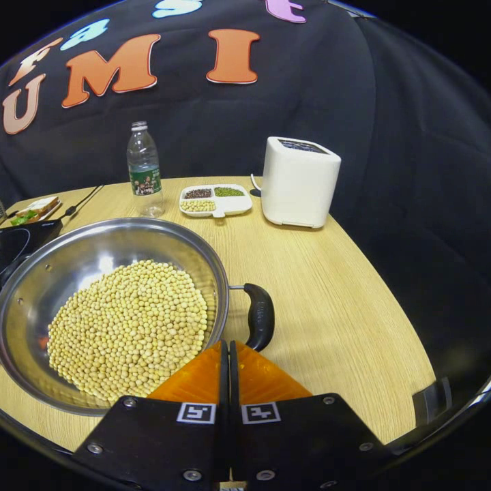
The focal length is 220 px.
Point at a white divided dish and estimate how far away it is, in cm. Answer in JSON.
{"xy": [232, 205], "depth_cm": 45.0}
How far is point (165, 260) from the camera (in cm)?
28.9
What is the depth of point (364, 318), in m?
0.227
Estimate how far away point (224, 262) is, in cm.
32.6
